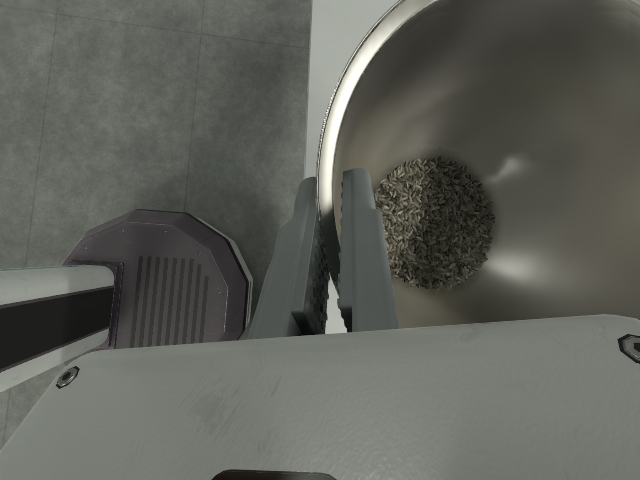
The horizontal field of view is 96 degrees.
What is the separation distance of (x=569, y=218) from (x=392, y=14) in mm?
179

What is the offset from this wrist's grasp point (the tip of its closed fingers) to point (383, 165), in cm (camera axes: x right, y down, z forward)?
(3.8, -2.4, 7.3)

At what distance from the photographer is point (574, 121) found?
17.6 centimetres

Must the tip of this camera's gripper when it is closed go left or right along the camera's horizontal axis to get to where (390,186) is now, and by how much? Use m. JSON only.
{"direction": "right", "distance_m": 0.045}

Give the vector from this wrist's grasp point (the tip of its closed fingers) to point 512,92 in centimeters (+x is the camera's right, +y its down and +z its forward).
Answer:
(11.3, -6.2, 3.9)

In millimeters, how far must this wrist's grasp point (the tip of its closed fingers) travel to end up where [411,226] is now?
104

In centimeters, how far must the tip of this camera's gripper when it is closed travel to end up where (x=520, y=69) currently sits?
13.0

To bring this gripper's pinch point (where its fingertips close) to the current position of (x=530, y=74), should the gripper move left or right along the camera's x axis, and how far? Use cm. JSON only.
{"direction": "right", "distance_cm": 11.5}

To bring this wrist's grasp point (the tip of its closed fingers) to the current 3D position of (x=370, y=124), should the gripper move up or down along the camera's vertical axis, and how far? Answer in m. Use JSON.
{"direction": "up", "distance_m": 0.039}

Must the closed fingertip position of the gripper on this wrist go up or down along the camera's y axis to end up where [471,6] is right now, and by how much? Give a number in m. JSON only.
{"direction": "up", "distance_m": 0.074}

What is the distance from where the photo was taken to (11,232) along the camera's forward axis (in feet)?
3.201

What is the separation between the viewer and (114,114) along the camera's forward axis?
1.028 meters

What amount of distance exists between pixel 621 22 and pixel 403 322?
0.182 m

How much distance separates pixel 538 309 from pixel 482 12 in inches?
6.84

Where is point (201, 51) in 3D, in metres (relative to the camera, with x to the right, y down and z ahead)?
(-0.442, -0.704, 1.070)

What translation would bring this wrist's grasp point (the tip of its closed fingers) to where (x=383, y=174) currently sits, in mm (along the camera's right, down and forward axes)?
(40, -19, 79)

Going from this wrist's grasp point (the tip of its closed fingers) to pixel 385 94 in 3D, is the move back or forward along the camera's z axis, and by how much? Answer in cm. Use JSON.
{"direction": "forward", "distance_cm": 1.9}

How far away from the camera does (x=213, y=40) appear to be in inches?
42.37

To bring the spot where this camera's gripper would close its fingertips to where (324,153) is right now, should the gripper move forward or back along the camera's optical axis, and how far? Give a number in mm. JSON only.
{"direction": "back", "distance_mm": 34}

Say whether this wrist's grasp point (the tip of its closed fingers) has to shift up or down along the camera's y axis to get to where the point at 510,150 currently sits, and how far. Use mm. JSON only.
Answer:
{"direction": "up", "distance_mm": 33}
